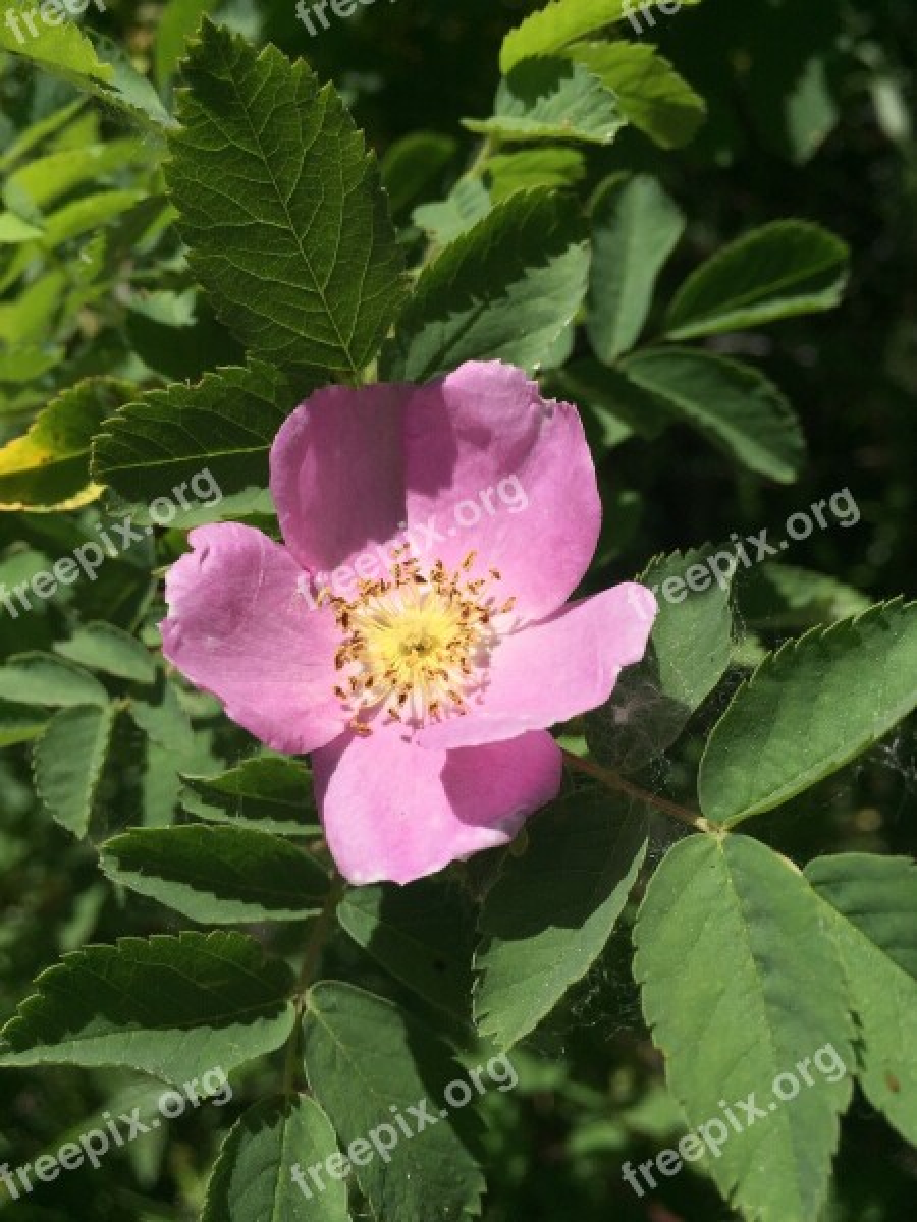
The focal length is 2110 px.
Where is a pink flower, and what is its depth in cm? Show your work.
Position in the image: (414, 612)
Edges: (369, 880), (463, 367)
Size in pixels = sqrt((463 - 369)^2 + (880 - 367)^2) = 522 px
Real size ≈ 4.9 cm
Depth = focal length * real size / size in pixels = 2110 * 4.9 / 522 = 19.8 cm
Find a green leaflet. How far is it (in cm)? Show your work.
Position in the image: (282, 210)
Edges: (204, 19), (347, 377)
Size in pixels = sqrt((347 - 204)^2 + (377 - 19)^2) = 386 px
Real size ≈ 3.4 cm
Depth = focal length * real size / size in pixels = 2110 * 3.4 / 386 = 18.6 cm
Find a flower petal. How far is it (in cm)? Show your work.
Position in the image: (502, 483)
Edges: (447, 377), (565, 599)
Size in pixels = sqrt((565 - 447)^2 + (599 - 377)^2) = 251 px
Real size ≈ 2.4 cm
Depth = focal length * real size / size in pixels = 2110 * 2.4 / 251 = 20.2 cm
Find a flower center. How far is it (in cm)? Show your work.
Position in the image: (414, 642)
Edges: (349, 713), (492, 569)
Size in pixels = sqrt((492 - 349)^2 + (713 - 569)^2) = 203 px
Real size ≈ 2.0 cm
Depth = focal length * real size / size in pixels = 2110 * 2.0 / 203 = 20.8 cm
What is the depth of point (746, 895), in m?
0.18
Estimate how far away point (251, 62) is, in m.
0.18
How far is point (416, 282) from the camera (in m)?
0.20
